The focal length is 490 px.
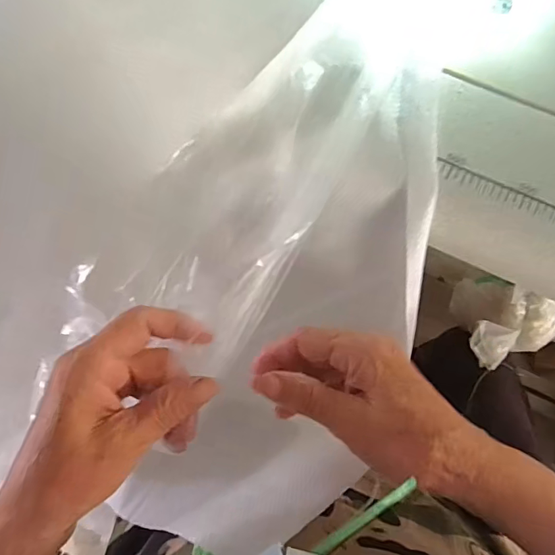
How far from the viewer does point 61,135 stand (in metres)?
0.323

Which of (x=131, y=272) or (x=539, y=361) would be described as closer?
(x=131, y=272)

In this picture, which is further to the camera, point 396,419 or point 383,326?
point 383,326

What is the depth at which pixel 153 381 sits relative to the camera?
0.848 ft

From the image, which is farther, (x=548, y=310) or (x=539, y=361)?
(x=539, y=361)

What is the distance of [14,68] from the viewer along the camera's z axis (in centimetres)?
31.4

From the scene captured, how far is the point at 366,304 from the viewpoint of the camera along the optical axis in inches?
13.94

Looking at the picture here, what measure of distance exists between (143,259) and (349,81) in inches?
6.97

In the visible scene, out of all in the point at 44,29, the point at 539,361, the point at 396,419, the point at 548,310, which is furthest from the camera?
the point at 539,361

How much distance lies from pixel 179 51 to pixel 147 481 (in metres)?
0.325

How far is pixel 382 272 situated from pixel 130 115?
19.2 cm

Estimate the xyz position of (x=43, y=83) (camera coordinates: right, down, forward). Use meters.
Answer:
(-0.139, -0.112, 0.315)

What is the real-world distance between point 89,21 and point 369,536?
1.154ft

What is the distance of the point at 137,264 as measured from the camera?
32.2 centimetres

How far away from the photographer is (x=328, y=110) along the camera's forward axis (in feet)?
1.085

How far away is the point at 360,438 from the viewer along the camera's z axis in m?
0.239

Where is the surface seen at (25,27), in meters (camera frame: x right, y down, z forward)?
(-0.144, -0.140, 0.309)

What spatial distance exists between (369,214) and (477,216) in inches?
2.79

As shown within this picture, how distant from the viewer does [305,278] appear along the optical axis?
0.375 metres

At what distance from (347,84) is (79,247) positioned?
0.204m

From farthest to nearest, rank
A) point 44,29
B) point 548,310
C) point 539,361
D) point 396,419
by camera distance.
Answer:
1. point 539,361
2. point 548,310
3. point 44,29
4. point 396,419

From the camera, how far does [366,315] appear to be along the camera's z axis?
354 millimetres

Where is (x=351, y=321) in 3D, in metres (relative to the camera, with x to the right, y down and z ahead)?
(0.055, 0.035, 0.361)
